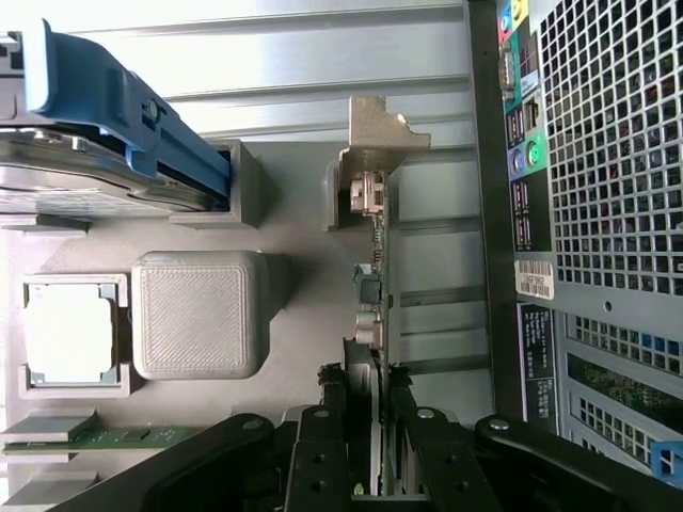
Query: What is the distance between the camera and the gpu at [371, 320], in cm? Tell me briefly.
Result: The gpu at [371, 320] appears at a camera distance of 15.3 cm.
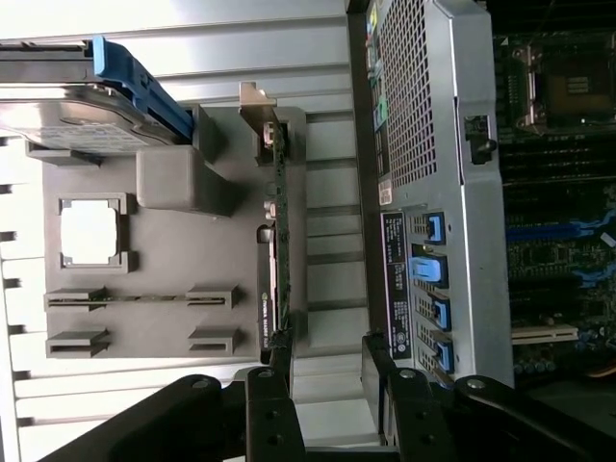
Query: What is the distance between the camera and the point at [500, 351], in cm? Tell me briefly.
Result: The point at [500, 351] appears at a camera distance of 15.4 cm.
